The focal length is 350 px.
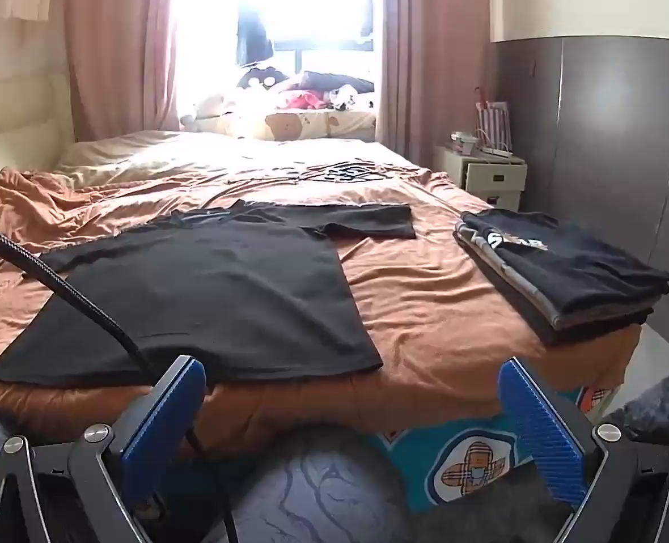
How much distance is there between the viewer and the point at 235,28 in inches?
71.81

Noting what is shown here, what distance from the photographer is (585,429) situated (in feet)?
0.233

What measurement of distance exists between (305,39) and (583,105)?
1.787 metres

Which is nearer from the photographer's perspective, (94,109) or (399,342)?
(399,342)

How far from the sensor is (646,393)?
2.291ft

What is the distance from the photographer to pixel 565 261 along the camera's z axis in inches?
17.70

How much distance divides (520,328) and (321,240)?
393mm

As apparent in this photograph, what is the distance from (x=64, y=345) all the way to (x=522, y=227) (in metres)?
0.761

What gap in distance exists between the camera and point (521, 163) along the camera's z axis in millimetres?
1728

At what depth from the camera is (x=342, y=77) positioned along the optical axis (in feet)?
6.711

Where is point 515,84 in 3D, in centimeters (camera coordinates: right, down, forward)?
(105.9, -111.5, 174.4)

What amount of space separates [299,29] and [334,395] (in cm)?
244.9

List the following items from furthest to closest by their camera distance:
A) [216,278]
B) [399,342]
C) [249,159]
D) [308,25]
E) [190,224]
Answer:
1. [308,25]
2. [249,159]
3. [190,224]
4. [216,278]
5. [399,342]

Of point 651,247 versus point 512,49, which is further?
point 512,49

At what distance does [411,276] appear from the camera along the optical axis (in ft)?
1.805

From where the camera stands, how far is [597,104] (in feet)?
3.974

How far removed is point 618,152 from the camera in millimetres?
1165

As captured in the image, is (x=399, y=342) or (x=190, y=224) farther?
(x=190, y=224)

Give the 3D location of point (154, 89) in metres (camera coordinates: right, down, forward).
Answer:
(-0.972, -0.960, 1.578)

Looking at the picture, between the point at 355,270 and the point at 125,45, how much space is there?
1902mm

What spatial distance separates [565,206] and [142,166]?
1.962 metres

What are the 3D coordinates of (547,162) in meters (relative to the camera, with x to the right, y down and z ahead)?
(1.136, -0.584, 1.631)

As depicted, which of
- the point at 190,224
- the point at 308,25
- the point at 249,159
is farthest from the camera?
the point at 308,25
